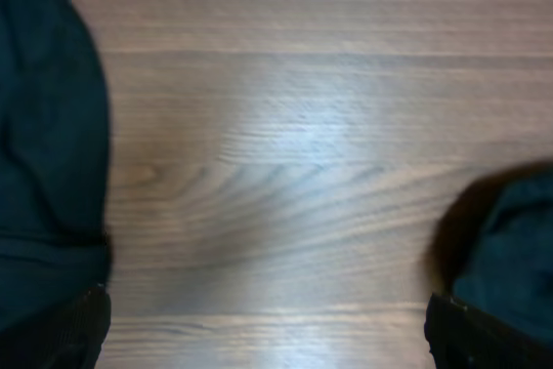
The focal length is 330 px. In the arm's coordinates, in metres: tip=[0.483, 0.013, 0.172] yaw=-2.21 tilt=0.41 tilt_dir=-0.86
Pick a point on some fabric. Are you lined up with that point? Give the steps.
Fabric: at (26, 111)
Spot straight below the gripper: (247, 213)
Error right in the image ≈ -0.155 m
Error up in the image ≈ 0.075 m
Image right, in the arm's axes = (cos(yaw), sin(yaw)) = (cos(-2.21), sin(-2.21)) = (-0.597, -0.803)
Image up, in the arm's axes = (-sin(yaw), cos(yaw)) = (0.803, -0.597)
Move = error right · image right + error up · image up = -0.155 · (-0.597, -0.803) + 0.075 · (0.803, -0.597) = (0.153, 0.080) m
Goal = tip + move = (0.483, 0.013) + (0.153, 0.080) = (0.636, 0.093) m
Distance to move = √(0.153² + 0.080²) = 0.173 m
Lined up (within 0.02 m)? 0.173 ≥ 0.02, so no
